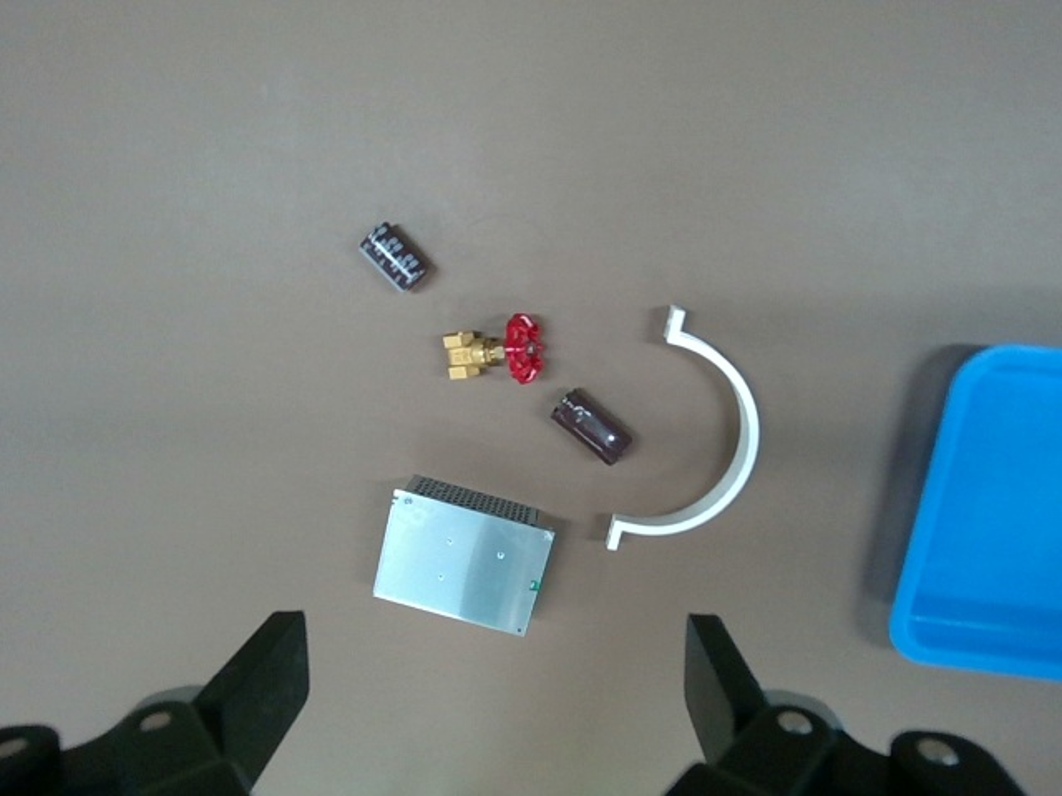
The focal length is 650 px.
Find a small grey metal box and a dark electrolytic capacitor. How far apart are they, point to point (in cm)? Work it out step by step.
Small grey metal box: pixel (462, 556), depth ≈ 51.2 cm
Dark electrolytic capacitor: pixel (576, 413), depth ≈ 49.2 cm
Gap in the image plane ≈ 14.5 cm
Depth gap = 51.2 − 49.2 = 2.0 cm
Straight-line distance = √(gap in the image plane² + depth gap²) = √(14.5² + 2.0²) = 14.6 cm
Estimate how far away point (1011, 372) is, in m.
0.48
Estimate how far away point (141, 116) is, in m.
0.48
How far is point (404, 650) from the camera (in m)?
0.58
